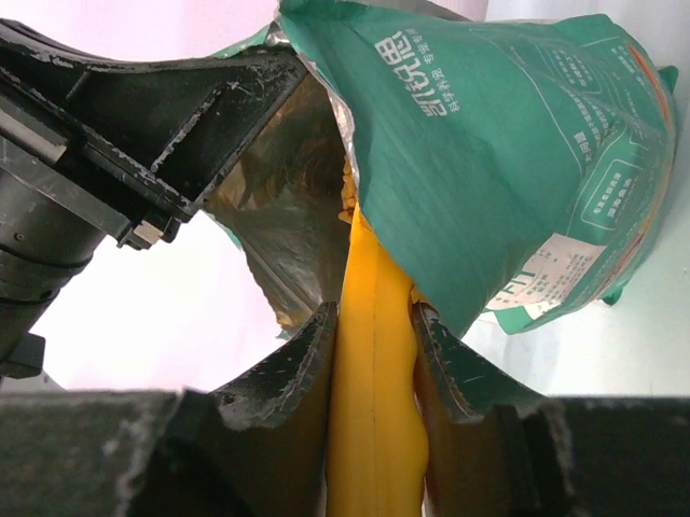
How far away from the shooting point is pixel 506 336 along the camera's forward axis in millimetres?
575

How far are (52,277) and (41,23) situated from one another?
23.24 inches

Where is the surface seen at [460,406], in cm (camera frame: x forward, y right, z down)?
(6.9, 1.8, 2.3)

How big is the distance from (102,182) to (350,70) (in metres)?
0.107

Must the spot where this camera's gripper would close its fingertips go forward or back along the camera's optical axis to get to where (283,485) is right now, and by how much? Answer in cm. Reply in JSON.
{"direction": "back", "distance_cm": 8.9}

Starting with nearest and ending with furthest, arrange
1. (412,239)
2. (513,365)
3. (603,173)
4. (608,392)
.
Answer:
(412,239)
(603,173)
(608,392)
(513,365)

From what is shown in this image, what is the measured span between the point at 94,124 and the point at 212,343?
23.71 inches

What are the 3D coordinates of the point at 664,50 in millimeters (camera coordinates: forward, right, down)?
(385, 282, -184)

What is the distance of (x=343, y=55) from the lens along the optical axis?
0.160m

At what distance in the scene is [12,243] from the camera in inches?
7.56

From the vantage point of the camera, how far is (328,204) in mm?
241

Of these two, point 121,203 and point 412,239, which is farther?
point 121,203

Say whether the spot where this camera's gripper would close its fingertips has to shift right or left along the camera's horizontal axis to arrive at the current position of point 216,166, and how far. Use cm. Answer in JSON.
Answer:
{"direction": "left", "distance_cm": 6.7}

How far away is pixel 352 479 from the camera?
9.0 centimetres

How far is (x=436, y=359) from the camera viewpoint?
0.096 m

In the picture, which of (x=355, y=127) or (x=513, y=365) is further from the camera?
(x=513, y=365)

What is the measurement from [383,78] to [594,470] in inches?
5.97

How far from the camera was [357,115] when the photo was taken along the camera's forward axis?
15.3 cm

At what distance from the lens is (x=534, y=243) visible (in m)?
0.171

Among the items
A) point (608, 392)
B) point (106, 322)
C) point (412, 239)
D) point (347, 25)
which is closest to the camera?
point (412, 239)

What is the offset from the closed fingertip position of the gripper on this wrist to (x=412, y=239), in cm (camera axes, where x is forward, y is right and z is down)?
(-0.6, 1.1, -2.4)

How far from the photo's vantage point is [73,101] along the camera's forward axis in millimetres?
184

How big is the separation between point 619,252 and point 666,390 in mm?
184

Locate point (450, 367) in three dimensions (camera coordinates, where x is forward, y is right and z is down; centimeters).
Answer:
(9.1, 2.1, 2.2)

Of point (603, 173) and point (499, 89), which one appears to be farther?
point (603, 173)

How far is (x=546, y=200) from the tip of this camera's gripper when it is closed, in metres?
0.079

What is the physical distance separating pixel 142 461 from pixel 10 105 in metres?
0.179
